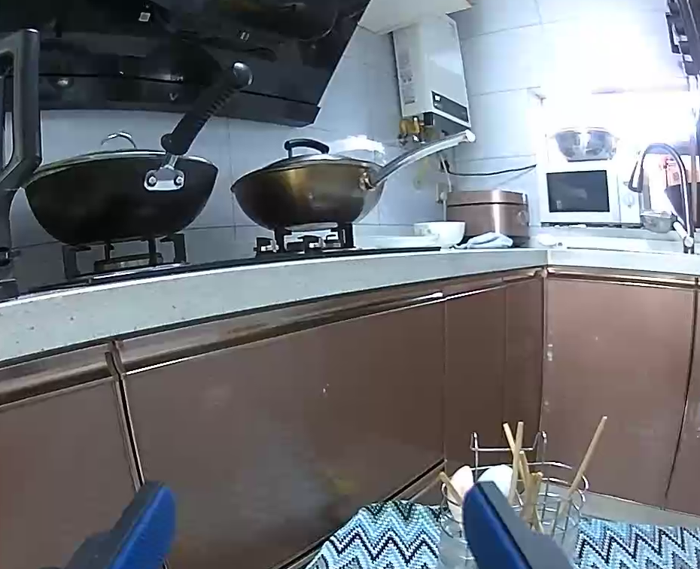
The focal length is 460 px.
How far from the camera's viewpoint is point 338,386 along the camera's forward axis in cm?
58.4

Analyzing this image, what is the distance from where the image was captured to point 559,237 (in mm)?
1701

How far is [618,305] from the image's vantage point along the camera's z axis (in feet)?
3.63

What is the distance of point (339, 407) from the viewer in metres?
0.58

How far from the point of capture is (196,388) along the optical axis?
0.42 m

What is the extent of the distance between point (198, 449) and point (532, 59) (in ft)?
6.38

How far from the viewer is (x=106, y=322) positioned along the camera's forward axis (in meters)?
0.35

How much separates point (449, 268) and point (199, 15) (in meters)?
0.66

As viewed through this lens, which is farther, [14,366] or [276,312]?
[276,312]

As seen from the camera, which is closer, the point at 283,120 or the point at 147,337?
the point at 147,337

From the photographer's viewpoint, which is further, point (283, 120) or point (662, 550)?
point (283, 120)

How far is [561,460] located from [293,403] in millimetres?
1072

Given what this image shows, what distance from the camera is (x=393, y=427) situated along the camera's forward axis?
0.68 m

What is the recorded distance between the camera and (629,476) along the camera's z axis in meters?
1.08

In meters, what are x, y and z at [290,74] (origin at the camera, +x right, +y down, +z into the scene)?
(-0.145, -0.553, 1.108)

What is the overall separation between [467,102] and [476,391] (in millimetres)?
1349

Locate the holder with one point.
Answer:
(552, 524)

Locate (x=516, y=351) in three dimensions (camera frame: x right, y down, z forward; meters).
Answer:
(0.413, 0.155, 1.080)
